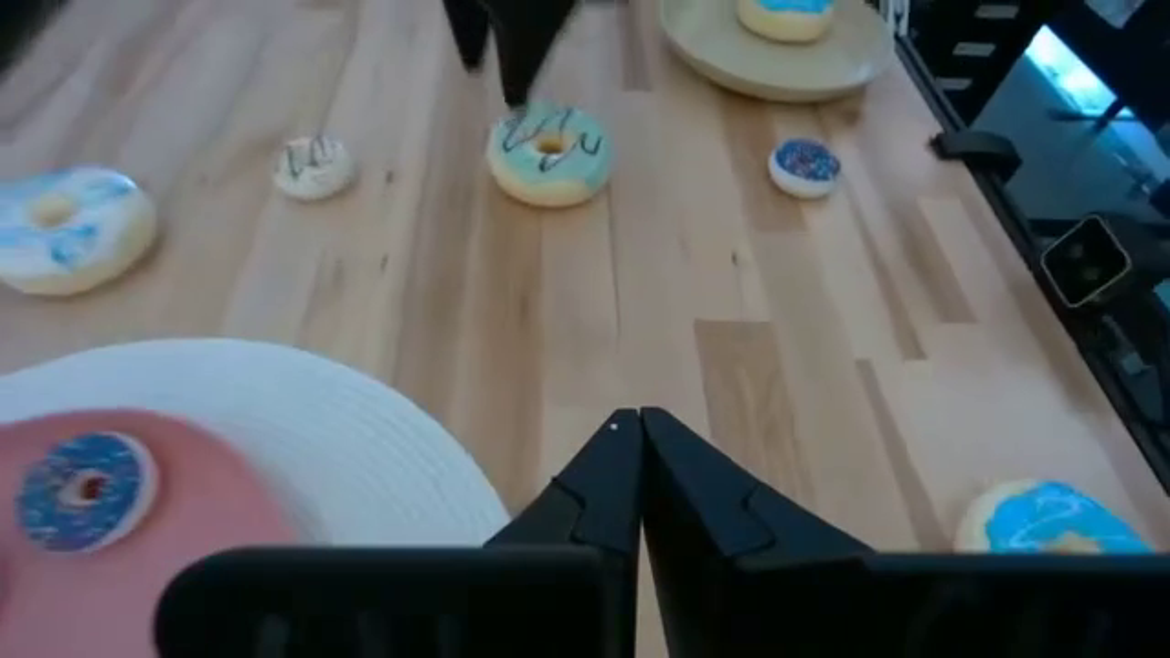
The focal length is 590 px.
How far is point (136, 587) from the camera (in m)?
0.235
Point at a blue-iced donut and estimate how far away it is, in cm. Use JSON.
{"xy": [1033, 518], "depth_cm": 25.8}
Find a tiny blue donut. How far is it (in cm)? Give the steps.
Position in the image: (92, 485)
Edges: (86, 434), (86, 551)
Span in pixels = 551 - 434 = 117 px
Physical span ≈ 4.8 cm
Depth = focal length × physical span / span in pixels = 590 × 4.8 / 117 = 24.2 cm
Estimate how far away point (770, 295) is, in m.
0.359
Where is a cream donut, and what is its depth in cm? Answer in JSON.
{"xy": [79, 225], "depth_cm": 31.4}
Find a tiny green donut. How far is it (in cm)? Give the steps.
Position in the image: (551, 139)
Edges: (487, 154), (609, 154)
Span in pixels = 609 - 487 = 122 px
Physical span ≈ 7.9 cm
Depth = focal length × physical span / span in pixels = 590 × 7.9 / 122 = 38.2 cm
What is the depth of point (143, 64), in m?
0.452
